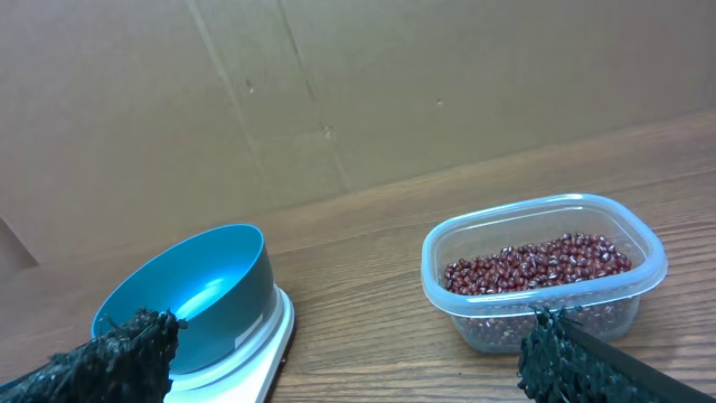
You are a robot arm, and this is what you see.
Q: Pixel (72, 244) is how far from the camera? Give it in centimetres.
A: 82.7 centimetres
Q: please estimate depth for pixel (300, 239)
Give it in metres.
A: 0.556 metres
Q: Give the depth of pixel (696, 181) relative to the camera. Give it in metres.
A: 0.377 metres
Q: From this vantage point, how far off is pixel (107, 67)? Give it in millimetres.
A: 626 millimetres
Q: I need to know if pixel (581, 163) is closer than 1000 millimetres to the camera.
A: yep
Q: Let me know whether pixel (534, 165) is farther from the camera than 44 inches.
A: nope
